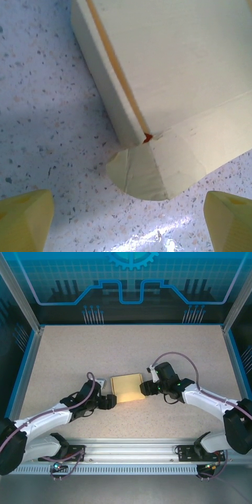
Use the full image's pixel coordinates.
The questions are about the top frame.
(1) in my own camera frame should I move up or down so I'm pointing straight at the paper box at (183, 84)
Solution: up
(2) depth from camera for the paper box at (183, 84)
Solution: 0.133 metres
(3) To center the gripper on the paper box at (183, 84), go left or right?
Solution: right
